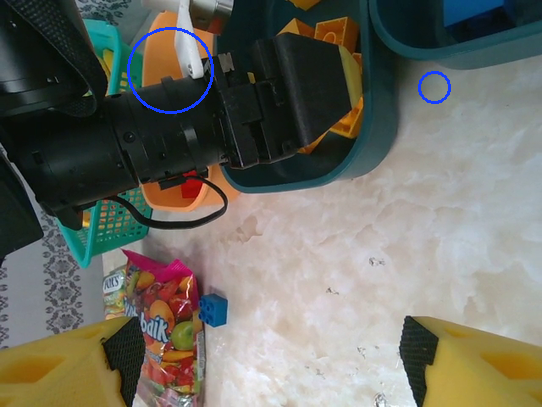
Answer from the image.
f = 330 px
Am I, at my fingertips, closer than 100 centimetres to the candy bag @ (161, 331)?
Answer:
Yes
